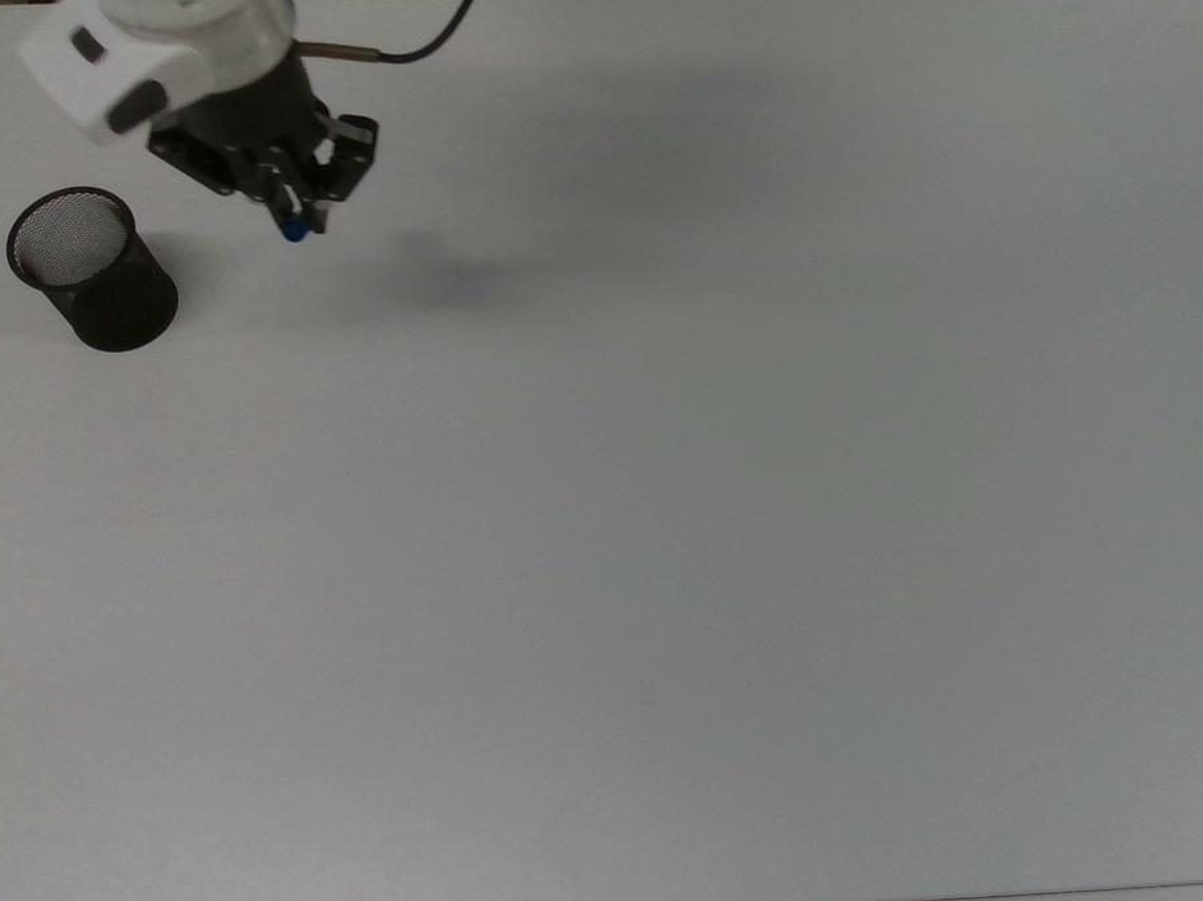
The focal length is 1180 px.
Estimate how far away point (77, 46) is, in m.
0.559
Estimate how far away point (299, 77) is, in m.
0.638
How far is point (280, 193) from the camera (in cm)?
75.6
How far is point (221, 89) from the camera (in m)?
0.605
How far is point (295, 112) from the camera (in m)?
0.645
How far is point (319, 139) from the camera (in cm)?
67.6
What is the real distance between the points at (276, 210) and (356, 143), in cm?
9.7
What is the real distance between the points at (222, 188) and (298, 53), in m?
0.127
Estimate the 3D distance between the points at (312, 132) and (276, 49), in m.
0.081
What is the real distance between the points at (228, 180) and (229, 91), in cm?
12.6
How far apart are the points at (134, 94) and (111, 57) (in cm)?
1.9
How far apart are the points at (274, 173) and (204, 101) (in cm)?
14.2
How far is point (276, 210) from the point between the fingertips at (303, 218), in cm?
2.7
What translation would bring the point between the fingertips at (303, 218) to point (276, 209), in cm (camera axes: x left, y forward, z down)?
0.8, -2.5, -0.1
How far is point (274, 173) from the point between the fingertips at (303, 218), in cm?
3.9
